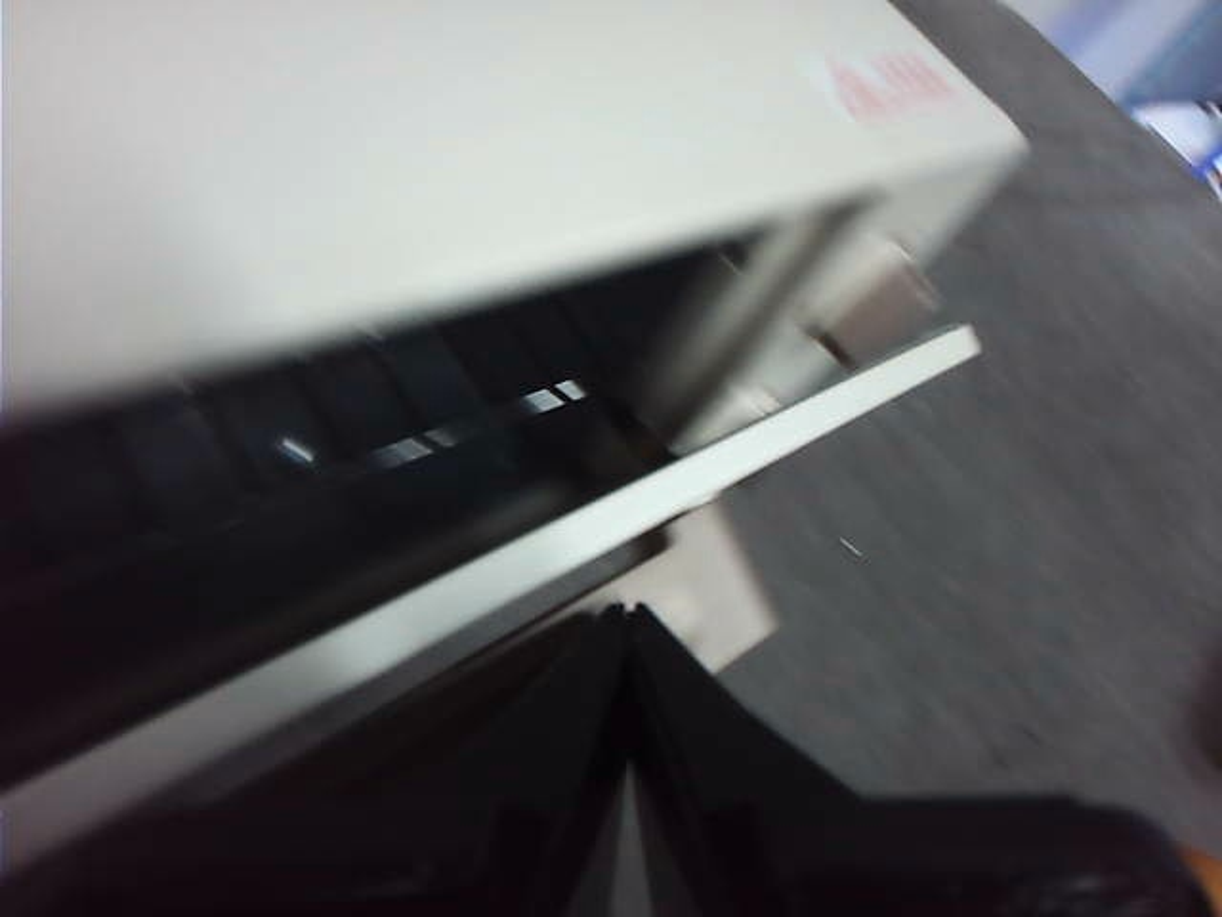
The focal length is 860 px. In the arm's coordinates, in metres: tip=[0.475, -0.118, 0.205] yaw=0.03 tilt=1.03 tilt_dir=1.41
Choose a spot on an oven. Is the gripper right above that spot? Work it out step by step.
Oven: at (478, 174)
Spot straight below the gripper: (447, 906)
Gap right in the picture ~ -0.033 m, after correcting for the viewing angle (in raw pixels, the point is right of the landing spot)
Gap up in the picture ~ 0.069 m
Picture right, in the arm's axes = (cos(yaw), sin(yaw)) = (cos(0.03), sin(0.03)) = (1.000, 0.030)
Picture up, in the arm's axes = (-sin(yaw), cos(yaw)) = (-0.030, 1.000)
Move = gap right * picture right + gap up * picture up = -0.033 * (1.000, 0.030) + 0.069 * (-0.030, 1.000) = (-0.035, 0.068) m
Target = tip + move = (0.475, -0.118) + (-0.035, 0.068) = (0.440, -0.050) m
Distance to move = sqrt((-0.035)**2 + 0.068**2) = 0.076 m
Lined up (within 0.02 m)? 0.076 >= 0.02, so no
